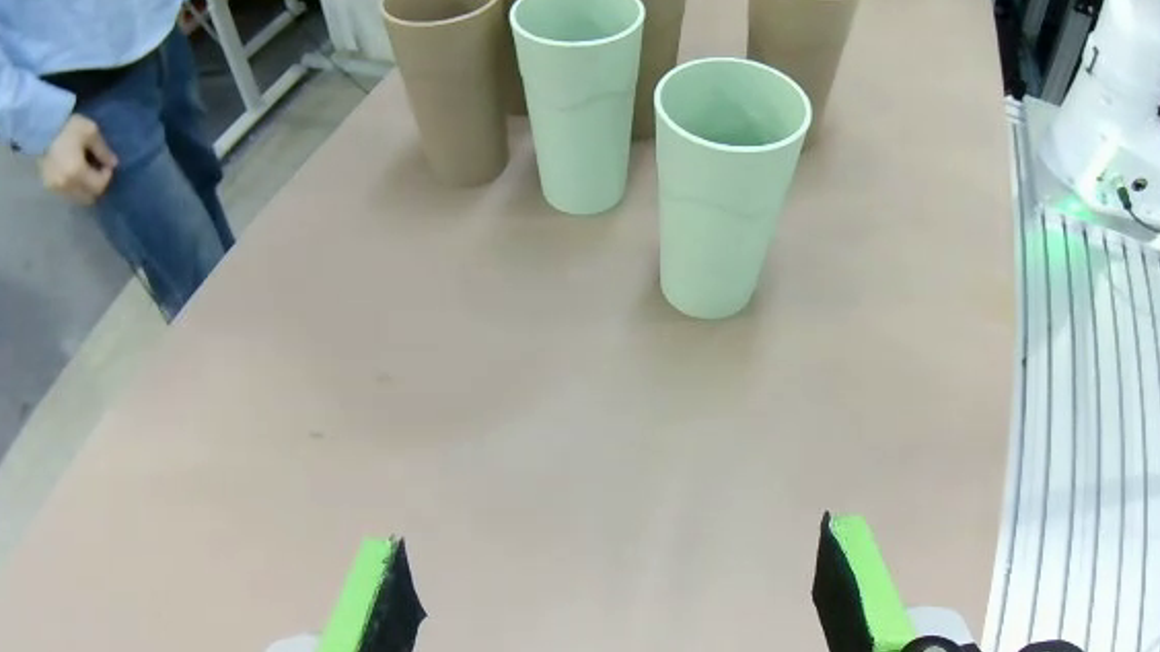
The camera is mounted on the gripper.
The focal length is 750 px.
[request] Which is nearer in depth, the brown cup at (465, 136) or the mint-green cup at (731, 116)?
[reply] the mint-green cup
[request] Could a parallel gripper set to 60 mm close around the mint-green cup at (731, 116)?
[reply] no
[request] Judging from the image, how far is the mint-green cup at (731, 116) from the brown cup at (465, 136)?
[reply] around 211 mm
